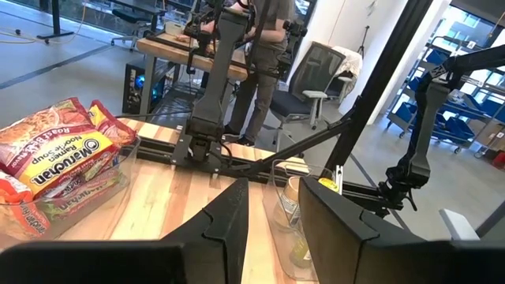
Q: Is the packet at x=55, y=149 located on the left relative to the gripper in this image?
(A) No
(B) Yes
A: (B) Yes
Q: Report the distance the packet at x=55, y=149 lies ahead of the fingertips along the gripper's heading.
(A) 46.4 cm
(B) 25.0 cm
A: (B) 25.0 cm
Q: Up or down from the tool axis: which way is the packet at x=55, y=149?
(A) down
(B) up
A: (A) down
